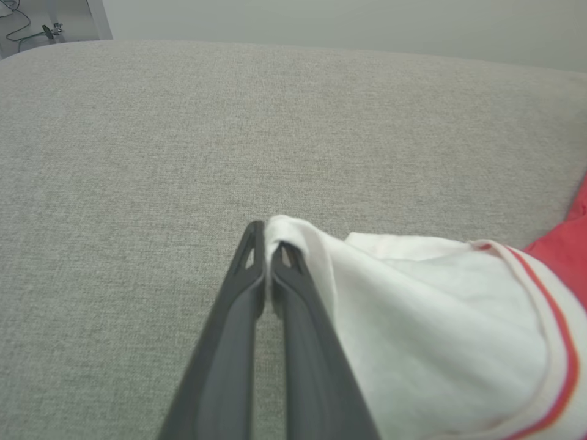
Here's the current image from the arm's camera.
Of the two, point 189,282 and point 284,87, the farther is point 284,87.
From the viewpoint of this photo, point 289,288 is 7.7 cm away.
The range from the camera to point 63,297 is 13.2 cm.
